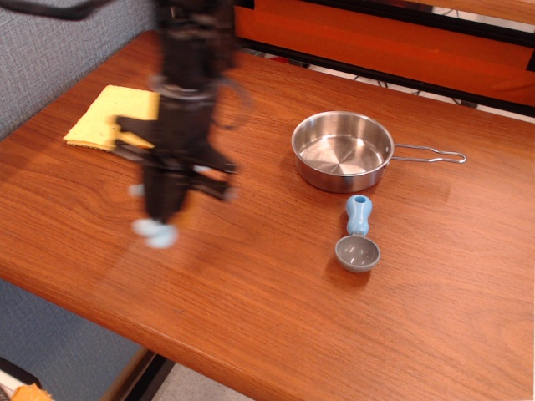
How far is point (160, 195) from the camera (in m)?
0.390
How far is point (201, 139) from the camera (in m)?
0.364
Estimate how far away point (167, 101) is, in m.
0.324
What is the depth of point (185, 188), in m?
0.361
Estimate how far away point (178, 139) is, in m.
0.336
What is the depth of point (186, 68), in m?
0.307
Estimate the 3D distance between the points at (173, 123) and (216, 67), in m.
0.047
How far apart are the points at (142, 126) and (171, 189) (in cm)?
4.9
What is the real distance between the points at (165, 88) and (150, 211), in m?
0.110
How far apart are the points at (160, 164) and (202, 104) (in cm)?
5.5
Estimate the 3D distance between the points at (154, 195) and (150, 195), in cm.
0.6
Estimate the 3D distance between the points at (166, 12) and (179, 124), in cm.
6.9
